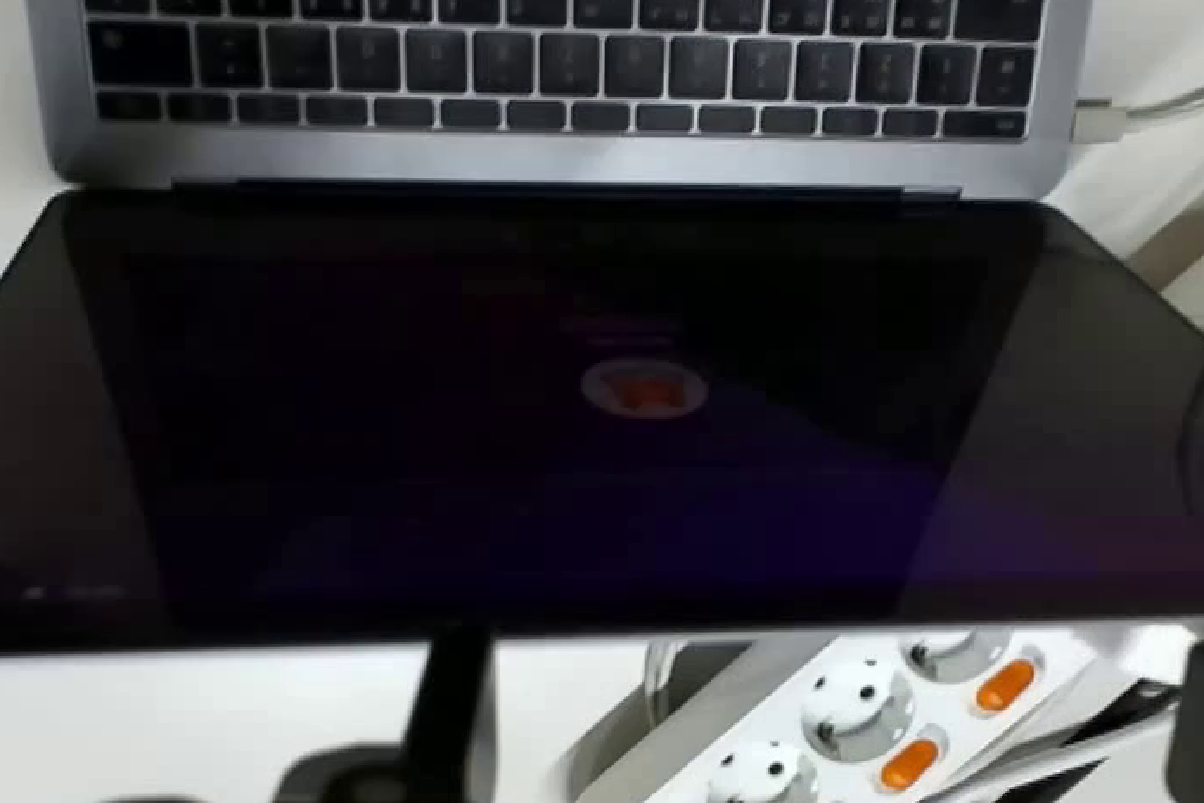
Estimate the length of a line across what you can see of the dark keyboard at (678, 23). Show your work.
Physical span ≈ 27.3 cm
Endpoints: (87, 23), (1042, 23)
Span in pixels = 1042 - 87 = 955 px
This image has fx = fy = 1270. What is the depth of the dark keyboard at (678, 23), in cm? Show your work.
Depth = focal length * physical span / span in pixels = 1270 * 27.3 / 955 = 36.3 cm
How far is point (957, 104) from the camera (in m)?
0.386
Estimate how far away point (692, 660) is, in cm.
45.6
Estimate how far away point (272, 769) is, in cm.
44.9
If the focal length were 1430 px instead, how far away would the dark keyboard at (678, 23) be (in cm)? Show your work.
Depth = focal length * physical span / span in pixels = 1430 * 27.3 / 955 = 40.9 cm
